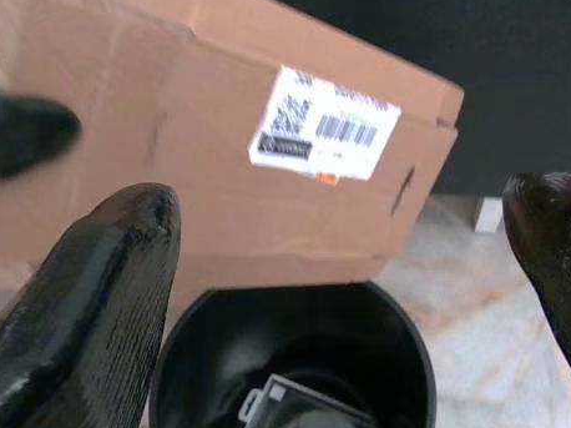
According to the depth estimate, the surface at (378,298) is 23.4 inches from the camera.
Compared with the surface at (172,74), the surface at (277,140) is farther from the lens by 2.0 inches.
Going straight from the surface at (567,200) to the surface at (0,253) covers 7.6 inches.
